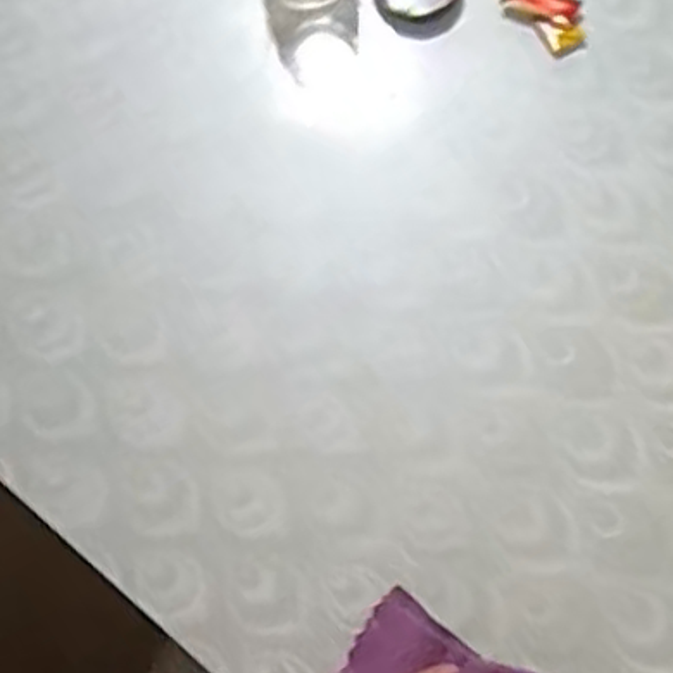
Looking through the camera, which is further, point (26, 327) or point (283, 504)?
point (26, 327)

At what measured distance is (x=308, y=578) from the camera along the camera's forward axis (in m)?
0.595

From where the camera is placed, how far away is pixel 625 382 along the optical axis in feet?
2.031

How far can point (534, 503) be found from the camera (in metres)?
0.598

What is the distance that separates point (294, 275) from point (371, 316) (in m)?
0.064

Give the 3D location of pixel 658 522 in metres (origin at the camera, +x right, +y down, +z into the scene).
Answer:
(0.199, 0.114, 0.581)

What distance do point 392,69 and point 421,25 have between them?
0.127ft

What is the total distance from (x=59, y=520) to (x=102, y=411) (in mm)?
76

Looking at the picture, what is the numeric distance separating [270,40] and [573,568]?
448 mm

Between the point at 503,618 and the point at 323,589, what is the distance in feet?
0.369

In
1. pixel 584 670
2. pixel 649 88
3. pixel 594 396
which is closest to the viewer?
pixel 584 670

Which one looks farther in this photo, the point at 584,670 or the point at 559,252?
the point at 559,252

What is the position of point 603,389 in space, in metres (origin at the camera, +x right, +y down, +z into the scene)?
(0.173, 0.034, 0.619)

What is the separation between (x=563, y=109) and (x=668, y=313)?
0.171 metres

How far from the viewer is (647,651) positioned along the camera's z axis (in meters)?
0.557

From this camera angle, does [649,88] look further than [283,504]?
Yes

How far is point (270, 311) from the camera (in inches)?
26.48

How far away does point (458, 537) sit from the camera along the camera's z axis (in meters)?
0.597

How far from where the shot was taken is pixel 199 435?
0.634 m

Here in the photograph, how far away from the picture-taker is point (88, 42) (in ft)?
2.487

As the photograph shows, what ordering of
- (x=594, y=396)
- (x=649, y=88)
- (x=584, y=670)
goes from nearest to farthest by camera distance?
(x=584, y=670) < (x=594, y=396) < (x=649, y=88)

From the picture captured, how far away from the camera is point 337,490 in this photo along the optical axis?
612 mm

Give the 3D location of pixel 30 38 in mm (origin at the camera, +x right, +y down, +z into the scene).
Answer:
(-221, -214, 759)
